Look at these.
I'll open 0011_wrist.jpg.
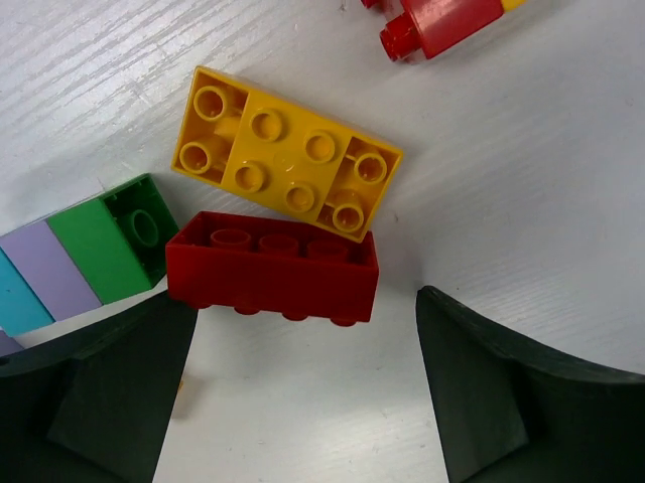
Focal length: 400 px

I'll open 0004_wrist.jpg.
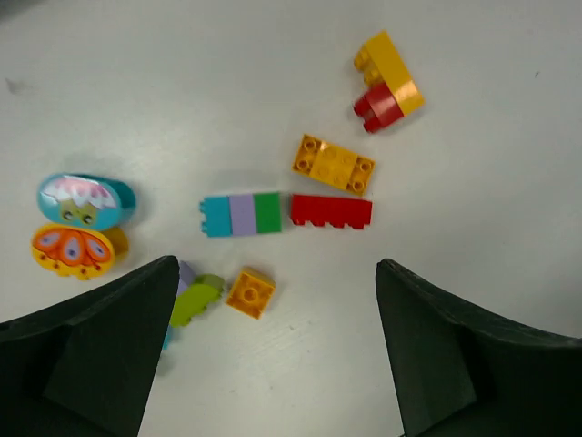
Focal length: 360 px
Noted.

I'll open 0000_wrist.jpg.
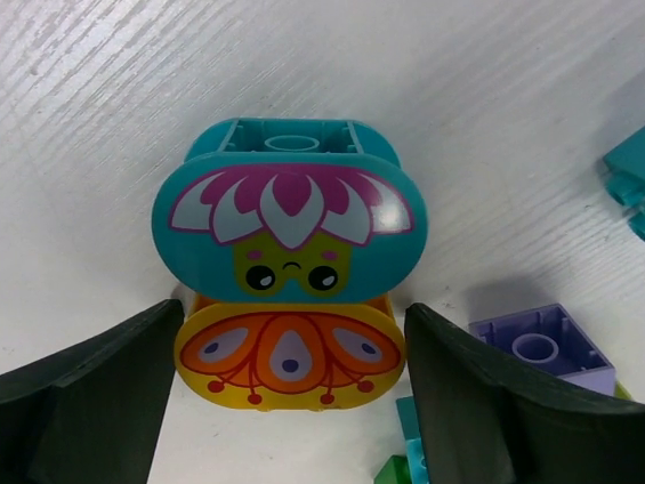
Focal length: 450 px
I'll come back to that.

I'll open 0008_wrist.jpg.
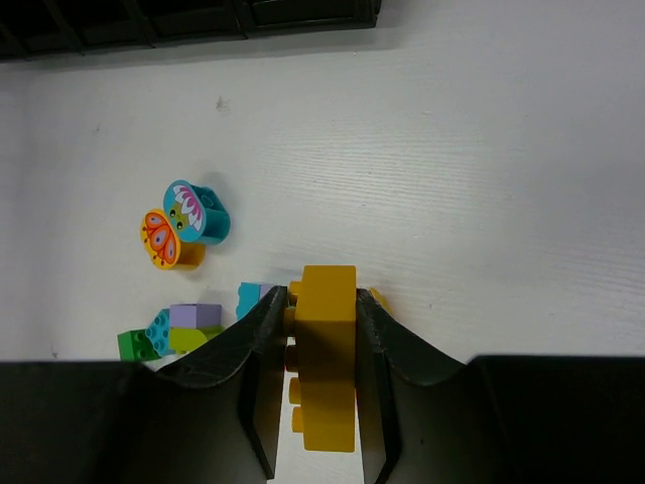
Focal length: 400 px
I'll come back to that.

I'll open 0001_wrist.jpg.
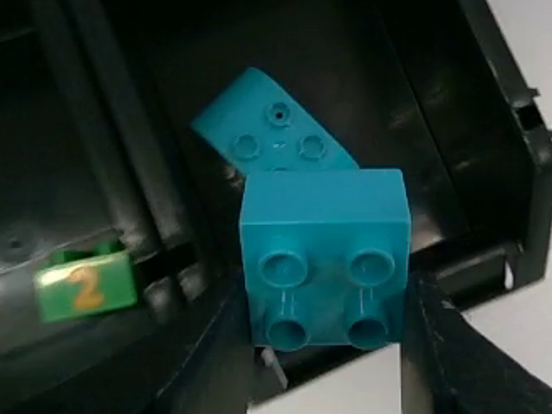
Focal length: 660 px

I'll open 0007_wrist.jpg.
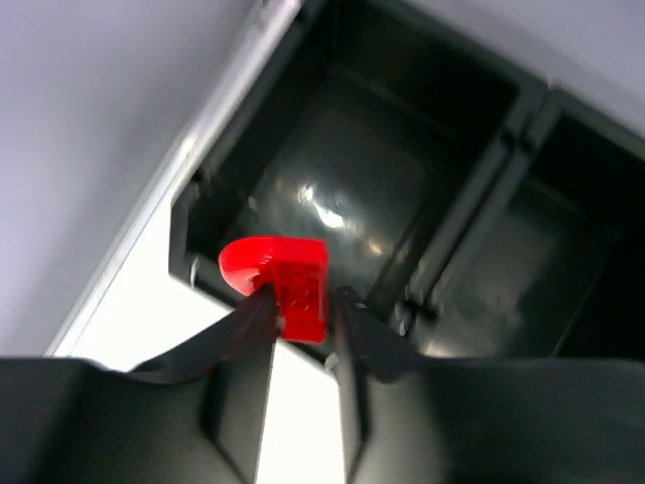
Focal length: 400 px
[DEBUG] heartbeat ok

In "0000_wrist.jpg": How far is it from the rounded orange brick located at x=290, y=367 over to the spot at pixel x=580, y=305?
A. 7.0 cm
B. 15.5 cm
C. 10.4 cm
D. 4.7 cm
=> C.
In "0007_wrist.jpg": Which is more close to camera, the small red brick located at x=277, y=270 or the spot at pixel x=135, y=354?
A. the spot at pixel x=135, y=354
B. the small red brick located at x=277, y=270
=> B.
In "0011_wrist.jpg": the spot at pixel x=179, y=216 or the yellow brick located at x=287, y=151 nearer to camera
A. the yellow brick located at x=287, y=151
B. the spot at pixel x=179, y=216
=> A.
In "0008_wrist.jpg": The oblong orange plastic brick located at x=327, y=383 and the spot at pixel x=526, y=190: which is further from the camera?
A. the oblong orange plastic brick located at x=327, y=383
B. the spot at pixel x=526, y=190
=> B.
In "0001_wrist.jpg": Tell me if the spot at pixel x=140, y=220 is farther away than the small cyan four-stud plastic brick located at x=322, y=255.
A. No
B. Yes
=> B.
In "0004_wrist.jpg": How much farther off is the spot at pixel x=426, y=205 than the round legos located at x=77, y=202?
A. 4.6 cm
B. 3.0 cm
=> A.
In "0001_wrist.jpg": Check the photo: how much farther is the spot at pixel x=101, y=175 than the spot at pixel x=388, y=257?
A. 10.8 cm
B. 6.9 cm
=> B.
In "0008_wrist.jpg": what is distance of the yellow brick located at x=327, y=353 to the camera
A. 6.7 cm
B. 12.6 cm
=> B.
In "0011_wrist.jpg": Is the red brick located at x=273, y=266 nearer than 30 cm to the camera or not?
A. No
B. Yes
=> B.
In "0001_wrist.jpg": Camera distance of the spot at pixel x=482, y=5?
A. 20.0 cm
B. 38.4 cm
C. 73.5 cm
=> A.
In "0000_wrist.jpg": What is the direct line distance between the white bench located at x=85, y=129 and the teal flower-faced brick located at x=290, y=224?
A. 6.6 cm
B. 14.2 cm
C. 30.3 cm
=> A.
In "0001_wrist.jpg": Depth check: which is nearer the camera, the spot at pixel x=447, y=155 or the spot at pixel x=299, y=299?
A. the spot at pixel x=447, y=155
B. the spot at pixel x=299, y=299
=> B.
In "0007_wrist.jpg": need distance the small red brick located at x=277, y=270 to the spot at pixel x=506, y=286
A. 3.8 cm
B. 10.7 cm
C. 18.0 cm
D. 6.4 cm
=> C.
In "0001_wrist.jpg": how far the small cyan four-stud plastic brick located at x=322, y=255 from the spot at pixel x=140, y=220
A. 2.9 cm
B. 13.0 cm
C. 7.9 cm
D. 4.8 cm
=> C.
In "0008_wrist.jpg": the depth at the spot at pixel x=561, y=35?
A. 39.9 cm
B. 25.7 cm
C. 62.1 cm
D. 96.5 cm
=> B.
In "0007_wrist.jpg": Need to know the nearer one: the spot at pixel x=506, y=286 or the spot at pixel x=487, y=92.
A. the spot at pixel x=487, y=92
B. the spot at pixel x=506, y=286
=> A.
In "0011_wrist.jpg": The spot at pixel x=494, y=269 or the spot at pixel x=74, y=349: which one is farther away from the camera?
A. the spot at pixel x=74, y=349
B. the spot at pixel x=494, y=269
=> B.
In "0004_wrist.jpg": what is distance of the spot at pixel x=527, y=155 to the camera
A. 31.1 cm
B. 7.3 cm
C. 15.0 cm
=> A.
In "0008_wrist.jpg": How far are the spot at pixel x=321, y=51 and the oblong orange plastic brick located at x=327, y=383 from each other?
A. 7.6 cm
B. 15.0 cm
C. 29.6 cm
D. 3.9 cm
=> C.
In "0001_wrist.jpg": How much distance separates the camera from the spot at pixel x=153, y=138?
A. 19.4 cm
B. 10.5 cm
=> A.
